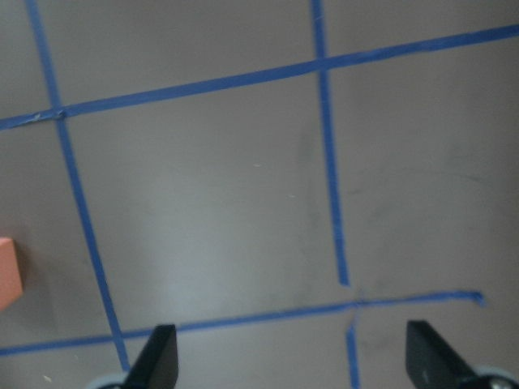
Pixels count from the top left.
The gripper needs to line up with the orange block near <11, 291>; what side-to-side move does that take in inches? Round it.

About 10 in to the left, I think.

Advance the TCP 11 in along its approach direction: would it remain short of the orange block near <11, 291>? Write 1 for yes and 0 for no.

0

